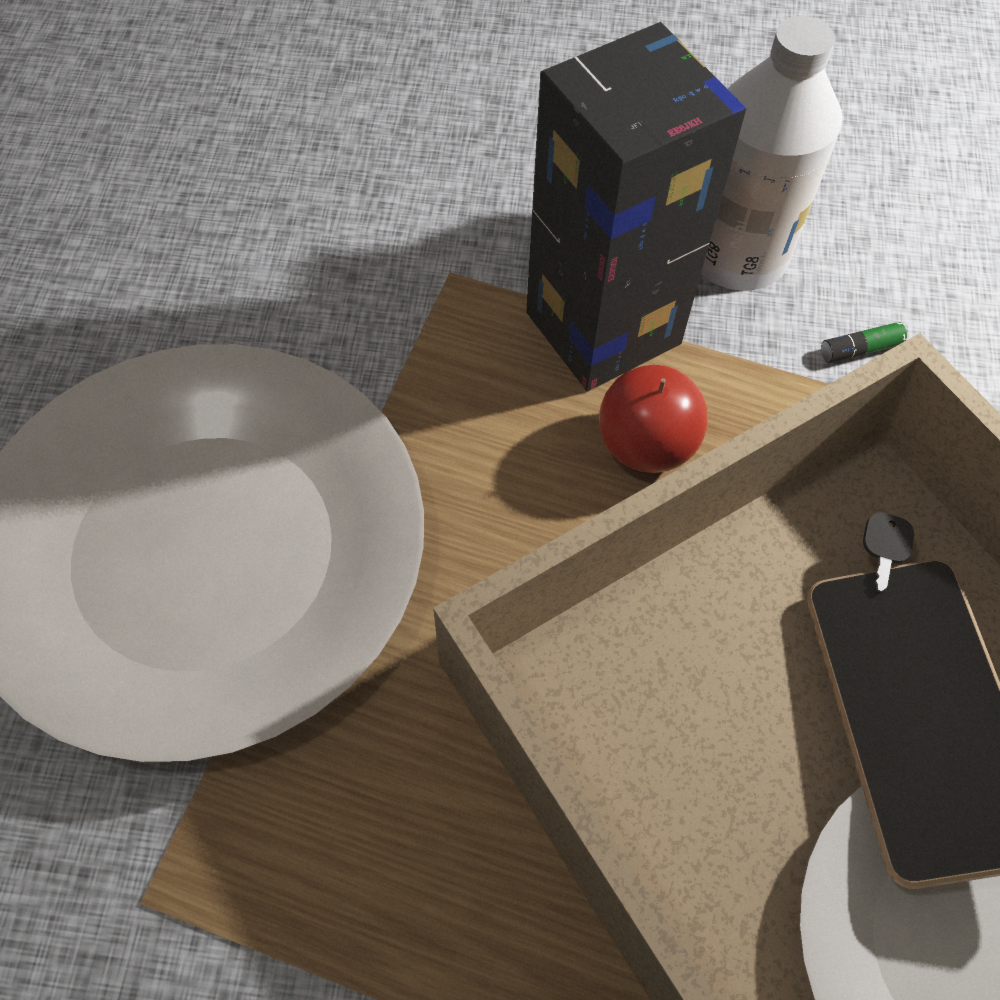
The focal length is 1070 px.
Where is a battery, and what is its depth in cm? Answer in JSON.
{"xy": [863, 342], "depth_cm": 64.4}
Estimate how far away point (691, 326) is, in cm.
66.4
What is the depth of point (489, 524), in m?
0.60
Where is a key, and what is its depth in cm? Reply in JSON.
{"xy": [887, 543], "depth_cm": 56.0}
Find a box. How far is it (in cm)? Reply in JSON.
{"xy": [625, 199], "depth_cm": 50.0}
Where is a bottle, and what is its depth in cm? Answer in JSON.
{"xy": [775, 157], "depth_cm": 58.0}
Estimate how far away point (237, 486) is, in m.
0.60
